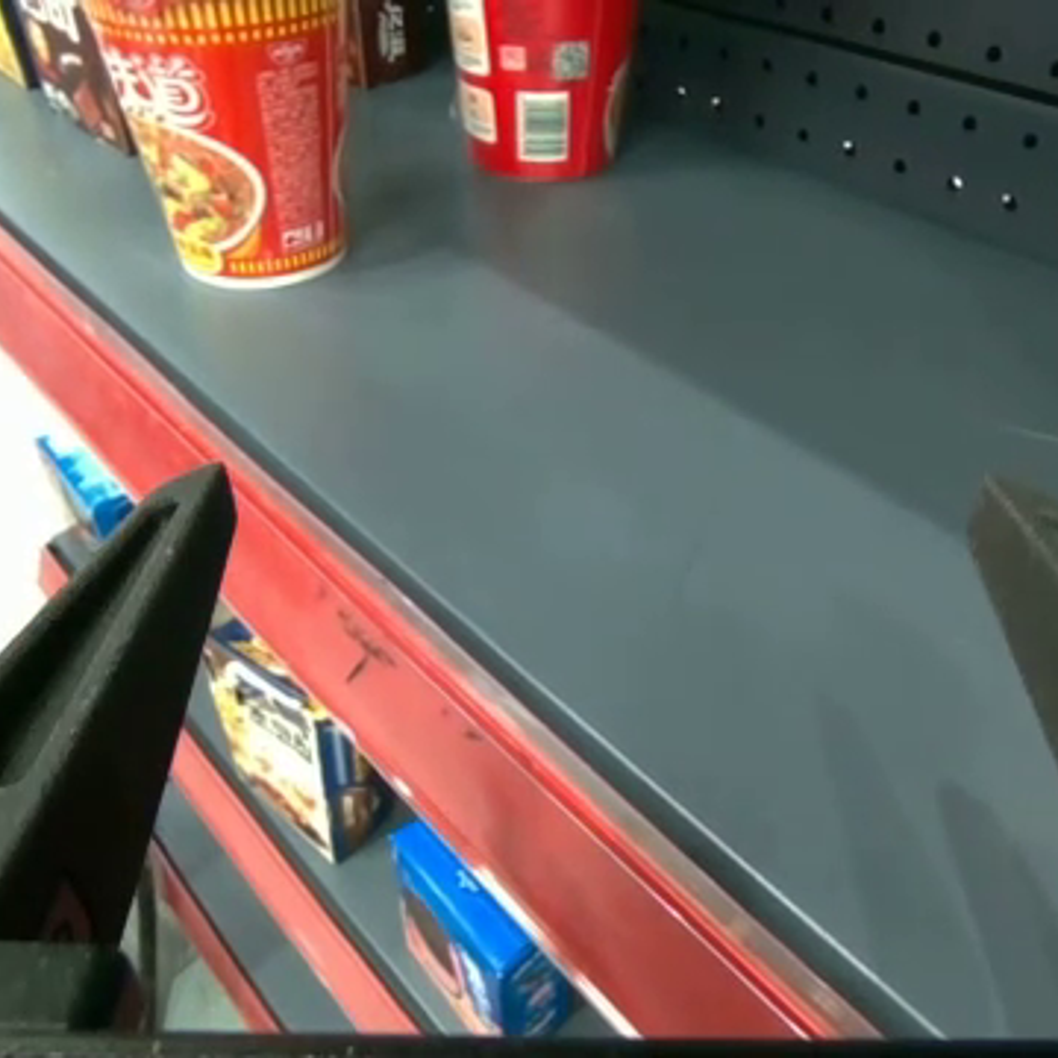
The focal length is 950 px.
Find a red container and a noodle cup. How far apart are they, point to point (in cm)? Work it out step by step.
Red container: pixel (539, 48), depth ≈ 38.9 cm
Noodle cup: pixel (221, 63), depth ≈ 29.8 cm
Gap across the image ≈ 11.2 cm
Depth gap = 38.9 - 29.8 = 9.1 cm
Straight-line distance = √(gap across the image² + depth gap²) = √(11.2² + 9.1²) = 14.4 cm
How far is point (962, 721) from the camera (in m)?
0.234
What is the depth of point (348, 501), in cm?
29.7
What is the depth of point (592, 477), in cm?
30.2
